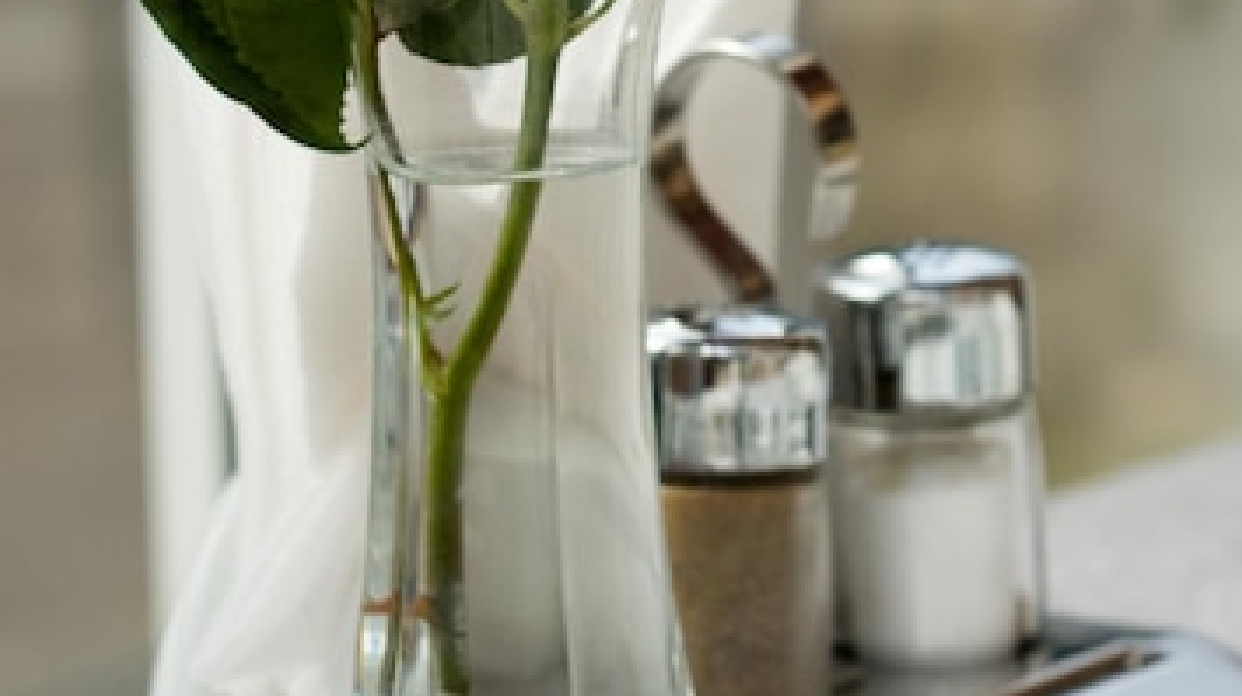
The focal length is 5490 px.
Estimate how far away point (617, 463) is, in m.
0.951
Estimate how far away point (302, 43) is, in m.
0.935
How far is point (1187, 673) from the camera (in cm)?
107.8
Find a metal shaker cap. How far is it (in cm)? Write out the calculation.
Location: (928, 330)
Edge pixels: (827, 323), (1030, 337)
Apparent size = sqrt((1030 - 827)^2 + (337 - 323)^2) = 203 px
Actual size: about 3.9 cm
Depth = focal length * actual size / apparent size = 5490 * 3.9 / 203 = 105.5 cm
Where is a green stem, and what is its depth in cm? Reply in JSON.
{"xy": [530, 124], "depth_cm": 93.1}
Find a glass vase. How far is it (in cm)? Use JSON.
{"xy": [516, 519], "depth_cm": 94.4}
